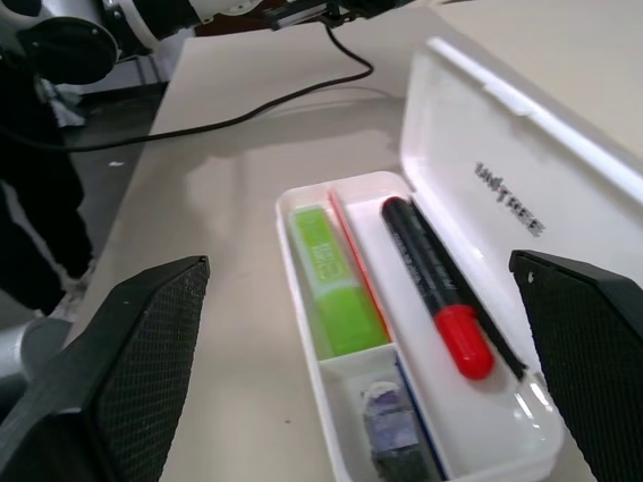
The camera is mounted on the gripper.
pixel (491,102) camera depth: 19 centimetres
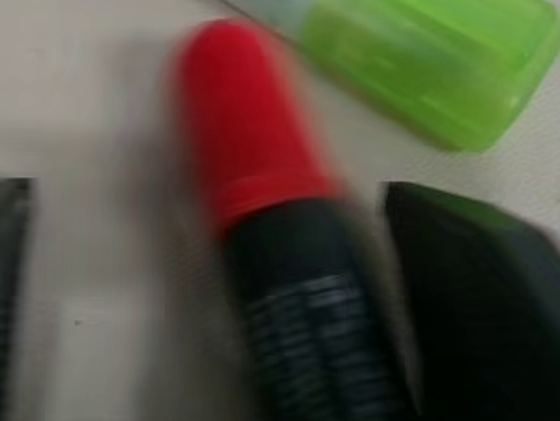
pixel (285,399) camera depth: 8 centimetres
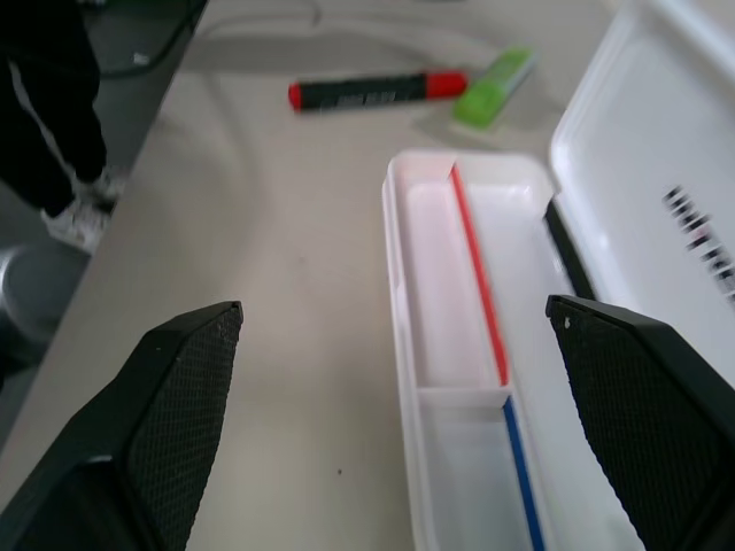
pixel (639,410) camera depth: 7 centimetres
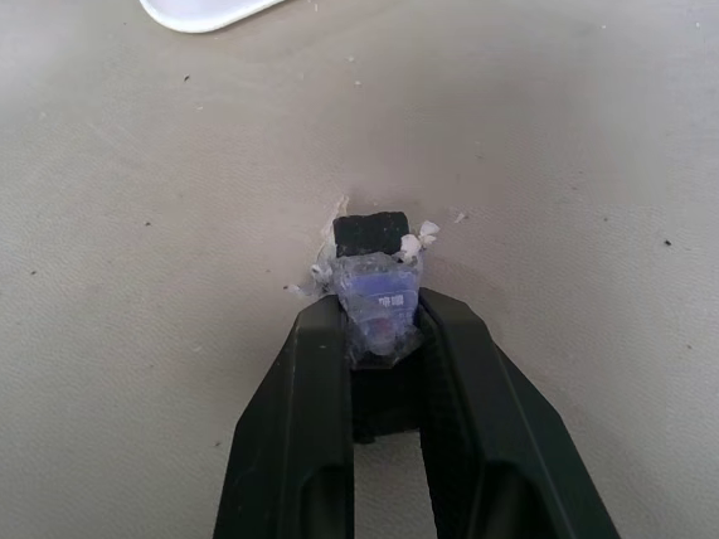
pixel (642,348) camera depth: 10 centimetres
